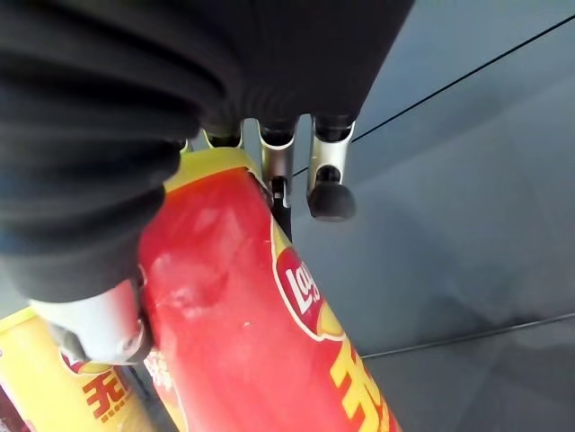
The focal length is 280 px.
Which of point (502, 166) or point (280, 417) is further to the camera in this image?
point (502, 166)

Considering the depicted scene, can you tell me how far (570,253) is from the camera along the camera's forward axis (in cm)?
22.2

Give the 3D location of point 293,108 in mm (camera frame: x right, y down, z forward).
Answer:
(6, -36, 84)

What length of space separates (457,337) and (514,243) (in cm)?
10.1

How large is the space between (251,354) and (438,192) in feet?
0.79

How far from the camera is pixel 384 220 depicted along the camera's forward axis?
27.9 cm

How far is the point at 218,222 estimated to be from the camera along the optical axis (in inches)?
3.36

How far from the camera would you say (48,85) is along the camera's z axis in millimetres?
40

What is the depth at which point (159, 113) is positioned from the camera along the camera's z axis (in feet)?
0.17

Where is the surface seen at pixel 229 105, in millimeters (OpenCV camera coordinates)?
(-12, -33, 76)

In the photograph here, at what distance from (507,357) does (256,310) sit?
285mm

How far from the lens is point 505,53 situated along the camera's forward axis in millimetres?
216

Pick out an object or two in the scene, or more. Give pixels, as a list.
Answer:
- can [261,315]

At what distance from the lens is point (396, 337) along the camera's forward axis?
0.30 metres

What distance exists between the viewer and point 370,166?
10.80 inches

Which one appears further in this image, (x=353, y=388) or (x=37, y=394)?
(x=37, y=394)

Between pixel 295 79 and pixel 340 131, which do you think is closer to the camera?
pixel 295 79

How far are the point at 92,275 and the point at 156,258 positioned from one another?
0.02 meters
